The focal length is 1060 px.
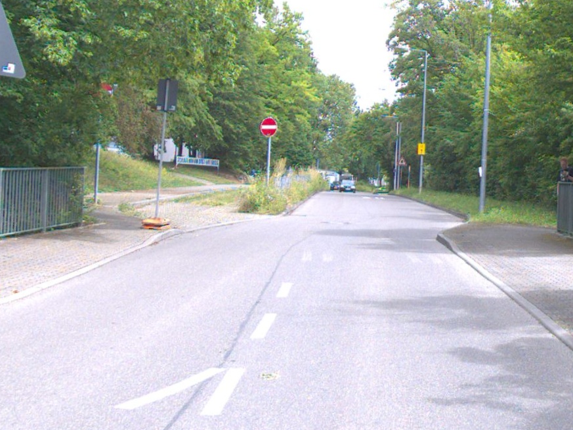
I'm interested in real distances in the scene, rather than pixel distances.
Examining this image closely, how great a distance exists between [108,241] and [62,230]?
4.17 ft

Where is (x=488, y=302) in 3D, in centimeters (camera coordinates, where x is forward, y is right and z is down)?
(1213, 232, 97)

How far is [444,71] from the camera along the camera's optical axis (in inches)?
2446

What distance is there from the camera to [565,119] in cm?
3105

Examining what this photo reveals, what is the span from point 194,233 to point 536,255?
826 cm

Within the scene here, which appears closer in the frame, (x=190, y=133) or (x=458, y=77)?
(x=458, y=77)

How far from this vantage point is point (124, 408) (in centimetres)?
696

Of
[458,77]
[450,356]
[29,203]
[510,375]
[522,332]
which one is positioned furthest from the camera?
[458,77]

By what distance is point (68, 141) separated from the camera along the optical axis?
2052 cm

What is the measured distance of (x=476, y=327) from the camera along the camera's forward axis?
404 inches

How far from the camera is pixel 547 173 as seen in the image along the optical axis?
33676 mm

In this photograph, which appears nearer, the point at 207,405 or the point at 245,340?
the point at 207,405

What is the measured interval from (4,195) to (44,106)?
284 centimetres

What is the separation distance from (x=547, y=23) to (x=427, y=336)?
41.3ft

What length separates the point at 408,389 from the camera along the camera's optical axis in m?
7.43

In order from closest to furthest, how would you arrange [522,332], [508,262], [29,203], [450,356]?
[450,356] → [522,332] → [508,262] → [29,203]

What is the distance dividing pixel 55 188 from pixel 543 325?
38.3ft

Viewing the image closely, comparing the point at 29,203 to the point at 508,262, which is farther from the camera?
the point at 29,203

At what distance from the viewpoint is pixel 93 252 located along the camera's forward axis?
1746 centimetres

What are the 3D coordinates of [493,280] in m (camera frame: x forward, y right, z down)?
(14.52, 2.86, 0.87)

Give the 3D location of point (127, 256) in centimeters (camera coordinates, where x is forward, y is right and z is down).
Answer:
(1756, -252, 63)

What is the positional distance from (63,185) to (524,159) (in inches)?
935

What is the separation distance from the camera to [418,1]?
6399 cm
